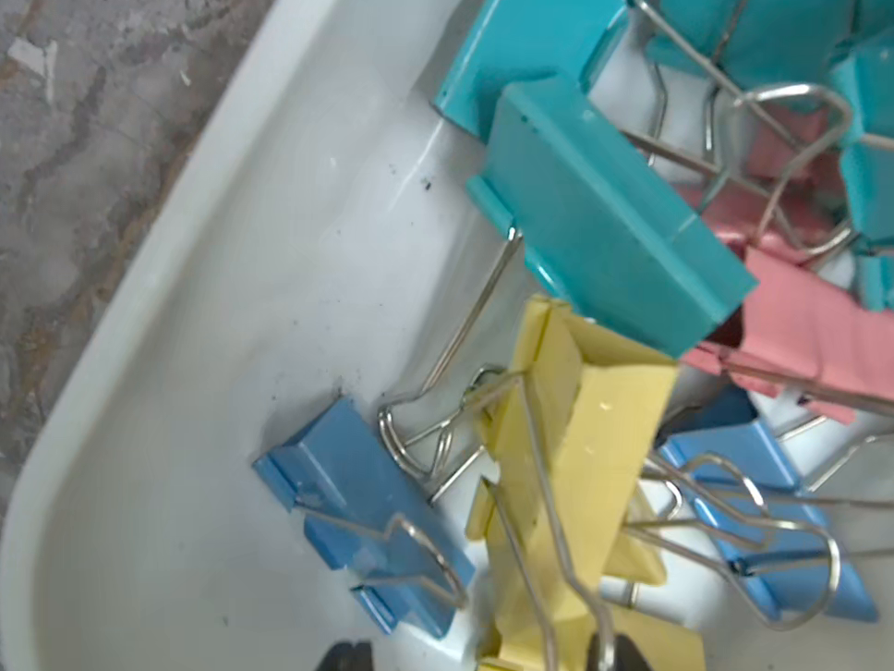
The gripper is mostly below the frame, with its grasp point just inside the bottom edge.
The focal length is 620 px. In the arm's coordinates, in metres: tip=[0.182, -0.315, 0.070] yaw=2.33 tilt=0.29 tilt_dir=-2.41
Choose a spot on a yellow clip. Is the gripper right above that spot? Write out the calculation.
Yellow clip: pixel (577, 469)
Spot straight below the gripper: (478, 522)
Gap right in the picture: about 0.017 m
Gap up in the picture: about 0.022 m
Picture right, in the arm's axes = (cos(yaw), sin(yaw)) = (cos(2.33), sin(2.33)) = (-0.688, 0.725)
Picture up, in the arm's axes = (-sin(yaw), cos(yaw)) = (-0.725, -0.688)
Move = gap right * picture right + gap up * picture up = 0.017 * (-0.688, 0.725) + 0.022 * (-0.725, -0.688) = (-0.028, -0.003) m
New position = tip + move = (0.182, -0.315) + (-0.028, -0.003) = (0.154, -0.318) m
Length of the move = sqrt((-0.028)^2 + (-0.003)^2) = 0.028 m
Lined up (within 0.02 m)? 0.028 >= 0.02, so no
